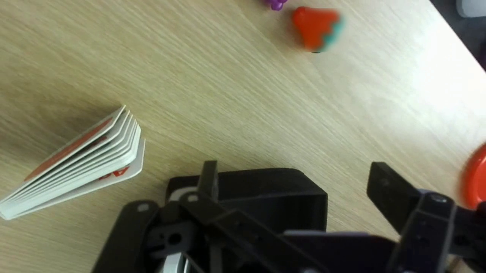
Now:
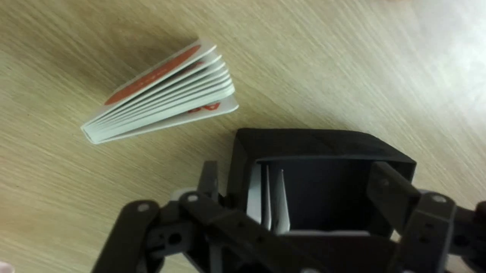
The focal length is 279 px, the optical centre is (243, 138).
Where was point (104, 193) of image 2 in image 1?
[46, 254]
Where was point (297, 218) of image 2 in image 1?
hidden
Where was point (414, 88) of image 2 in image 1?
[326, 125]
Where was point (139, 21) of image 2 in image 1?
[64, 96]
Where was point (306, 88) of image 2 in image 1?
[229, 135]
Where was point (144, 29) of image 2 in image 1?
[69, 102]
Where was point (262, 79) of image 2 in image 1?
[186, 132]
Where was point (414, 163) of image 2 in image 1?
[326, 193]
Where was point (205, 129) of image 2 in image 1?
[139, 182]
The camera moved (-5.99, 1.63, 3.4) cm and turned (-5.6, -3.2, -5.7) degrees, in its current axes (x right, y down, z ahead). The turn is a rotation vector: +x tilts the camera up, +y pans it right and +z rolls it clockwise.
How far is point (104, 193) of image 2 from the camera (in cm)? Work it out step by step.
In image 1: (46, 254)
Lens distortion: small
With the camera's turn undone = (46, 254) rotated by (5.6, 3.2, 5.7) degrees = (66, 202)
Disparity in x = 66 - 104 = -38 px
Pixels from centre = 66 - 243 = -177 px
Depth = (focal length · move right - pixels from centre · move ahead) / disparity = (279 · (-5.99) - (-177) · 3.4) / (-38) = (-1671.21 - (-601.8)) / (-38) = -1069.41 / (-38) = 28.1 cm
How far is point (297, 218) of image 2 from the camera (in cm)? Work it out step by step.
In image 1: hidden, so can't triangulate
Depth ≈ 33.5 cm
